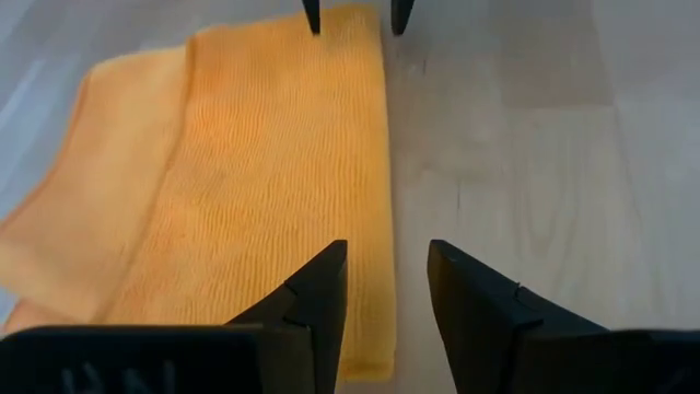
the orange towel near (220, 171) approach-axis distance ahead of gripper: 6.0cm
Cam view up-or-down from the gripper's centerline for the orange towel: up
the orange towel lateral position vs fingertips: left by 7.1cm
